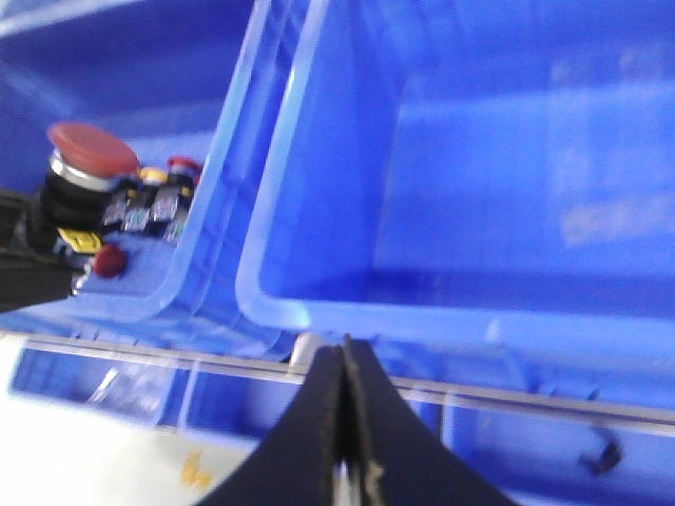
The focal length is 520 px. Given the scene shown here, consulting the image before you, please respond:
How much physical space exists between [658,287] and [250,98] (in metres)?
0.318

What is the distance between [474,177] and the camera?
45.4cm

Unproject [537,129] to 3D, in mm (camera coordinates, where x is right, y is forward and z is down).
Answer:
(175, 450, -96)

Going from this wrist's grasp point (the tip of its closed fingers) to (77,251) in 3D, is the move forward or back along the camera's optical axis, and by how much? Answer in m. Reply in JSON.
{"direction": "forward", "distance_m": 0.117}

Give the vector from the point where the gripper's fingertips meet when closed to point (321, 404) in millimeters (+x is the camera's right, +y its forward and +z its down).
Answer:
(-5, -31, -5)

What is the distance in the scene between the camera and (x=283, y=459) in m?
0.072

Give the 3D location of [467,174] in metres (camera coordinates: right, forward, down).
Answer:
(0.117, 0.457, -0.059)

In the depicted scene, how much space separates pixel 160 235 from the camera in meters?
0.583

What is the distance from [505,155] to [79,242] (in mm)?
349

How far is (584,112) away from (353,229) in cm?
21.8

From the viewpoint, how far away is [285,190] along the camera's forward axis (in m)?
0.329

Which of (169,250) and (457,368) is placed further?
(169,250)

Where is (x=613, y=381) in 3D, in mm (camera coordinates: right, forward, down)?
(143, 269, 72)

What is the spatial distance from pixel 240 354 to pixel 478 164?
265mm

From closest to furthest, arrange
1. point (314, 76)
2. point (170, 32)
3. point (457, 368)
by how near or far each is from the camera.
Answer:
point (457, 368), point (314, 76), point (170, 32)

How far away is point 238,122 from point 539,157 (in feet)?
0.820

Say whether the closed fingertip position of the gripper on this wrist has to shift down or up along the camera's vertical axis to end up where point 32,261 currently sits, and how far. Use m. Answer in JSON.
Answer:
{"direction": "up", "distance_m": 0.023}

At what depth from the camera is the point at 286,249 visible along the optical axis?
329 mm

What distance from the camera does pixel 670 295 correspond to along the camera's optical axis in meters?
0.356

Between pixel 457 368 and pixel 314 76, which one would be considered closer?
pixel 457 368

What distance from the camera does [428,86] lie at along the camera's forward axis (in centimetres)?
51.3

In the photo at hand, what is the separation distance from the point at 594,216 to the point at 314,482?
1.297 ft

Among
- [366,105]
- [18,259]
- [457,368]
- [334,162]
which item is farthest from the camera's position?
[366,105]

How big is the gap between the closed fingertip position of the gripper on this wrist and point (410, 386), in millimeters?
271

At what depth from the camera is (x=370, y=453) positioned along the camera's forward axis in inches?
2.85

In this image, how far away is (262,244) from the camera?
1.013ft
